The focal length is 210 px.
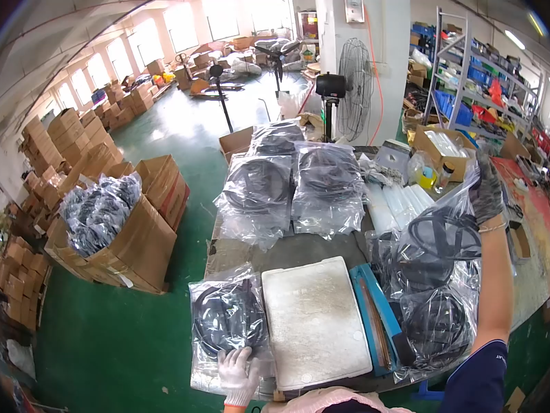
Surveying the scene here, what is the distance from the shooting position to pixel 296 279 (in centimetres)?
67.0

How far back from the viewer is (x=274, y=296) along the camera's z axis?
63.2 cm

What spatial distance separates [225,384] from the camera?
35.5cm

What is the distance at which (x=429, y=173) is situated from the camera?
34.94 inches

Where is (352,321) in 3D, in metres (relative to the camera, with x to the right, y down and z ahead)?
(0.236, 0.344, 0.539)

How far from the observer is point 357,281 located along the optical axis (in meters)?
0.613

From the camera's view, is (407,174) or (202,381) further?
(407,174)

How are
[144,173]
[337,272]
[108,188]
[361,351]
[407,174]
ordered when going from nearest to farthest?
[361,351]
[337,272]
[407,174]
[108,188]
[144,173]

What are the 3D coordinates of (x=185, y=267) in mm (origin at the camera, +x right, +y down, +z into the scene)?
(-776, 519, 1667)

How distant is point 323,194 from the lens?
0.713 m

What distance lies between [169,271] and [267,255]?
128.1cm

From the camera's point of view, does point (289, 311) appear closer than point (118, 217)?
Yes

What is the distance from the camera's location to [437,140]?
3.176 feet

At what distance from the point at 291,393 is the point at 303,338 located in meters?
0.205

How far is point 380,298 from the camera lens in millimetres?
488

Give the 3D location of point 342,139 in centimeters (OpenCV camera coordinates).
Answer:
(37.5, -37.7, 110.6)

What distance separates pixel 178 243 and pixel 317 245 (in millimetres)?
1492

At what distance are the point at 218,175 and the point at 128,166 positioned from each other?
1030 millimetres

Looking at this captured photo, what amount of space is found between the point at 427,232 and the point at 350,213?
321 mm

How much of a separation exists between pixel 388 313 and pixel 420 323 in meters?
0.152

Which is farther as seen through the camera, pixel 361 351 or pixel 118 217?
pixel 118 217

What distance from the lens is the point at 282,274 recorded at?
2.251ft

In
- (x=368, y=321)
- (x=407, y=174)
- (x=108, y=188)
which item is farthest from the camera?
(x=108, y=188)
